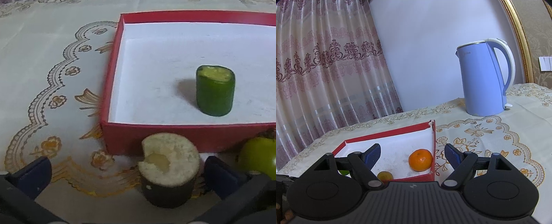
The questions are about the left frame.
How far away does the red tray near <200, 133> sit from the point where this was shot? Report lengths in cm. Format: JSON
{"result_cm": 14.6}
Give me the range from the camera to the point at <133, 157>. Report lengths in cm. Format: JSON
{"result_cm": 16.9}
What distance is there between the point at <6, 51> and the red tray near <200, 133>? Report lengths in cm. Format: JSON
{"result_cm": 30.6}
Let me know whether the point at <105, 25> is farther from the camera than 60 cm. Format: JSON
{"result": false}
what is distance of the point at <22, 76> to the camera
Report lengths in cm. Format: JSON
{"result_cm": 25.7}
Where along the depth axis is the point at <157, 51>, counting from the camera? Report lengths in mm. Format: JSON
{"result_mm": 270}
